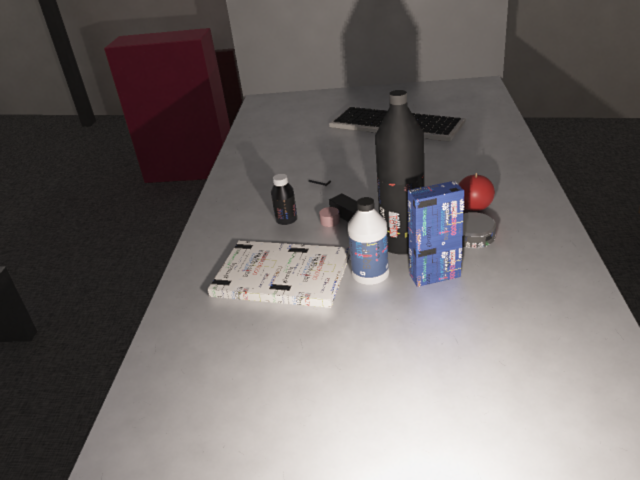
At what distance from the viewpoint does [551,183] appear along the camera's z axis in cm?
132.3

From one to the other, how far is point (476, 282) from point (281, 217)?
44.3cm

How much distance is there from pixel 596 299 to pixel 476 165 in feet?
1.72

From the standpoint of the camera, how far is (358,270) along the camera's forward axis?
1082 mm

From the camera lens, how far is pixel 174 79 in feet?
9.43

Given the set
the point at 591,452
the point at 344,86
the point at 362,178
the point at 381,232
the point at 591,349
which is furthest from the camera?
the point at 344,86

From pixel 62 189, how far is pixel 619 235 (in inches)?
109.17

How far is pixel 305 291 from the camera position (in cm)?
106.4

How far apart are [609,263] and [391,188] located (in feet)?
5.01

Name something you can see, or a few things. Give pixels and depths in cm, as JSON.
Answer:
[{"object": "cylinder", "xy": [329, 217], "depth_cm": 125.4}, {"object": "can", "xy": [477, 230], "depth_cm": 113.8}]

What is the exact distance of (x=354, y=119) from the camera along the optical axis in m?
1.70

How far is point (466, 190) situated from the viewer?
1.22 meters

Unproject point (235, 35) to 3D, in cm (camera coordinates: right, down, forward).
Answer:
(-27.1, -65.5, 189.9)

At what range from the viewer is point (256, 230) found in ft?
4.22

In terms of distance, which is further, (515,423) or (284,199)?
(284,199)

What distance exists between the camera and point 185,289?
1.14m

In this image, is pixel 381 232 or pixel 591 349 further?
pixel 381 232

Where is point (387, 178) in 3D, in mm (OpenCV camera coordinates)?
(122, -112, 1075)
